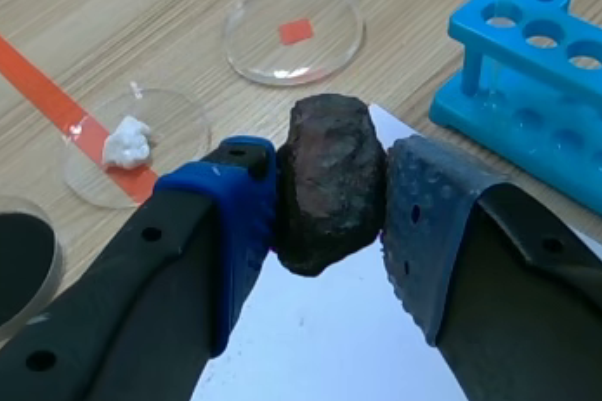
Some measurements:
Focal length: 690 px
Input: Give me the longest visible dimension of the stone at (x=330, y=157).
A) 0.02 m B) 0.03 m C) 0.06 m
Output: B
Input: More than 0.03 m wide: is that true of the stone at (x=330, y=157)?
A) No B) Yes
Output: A
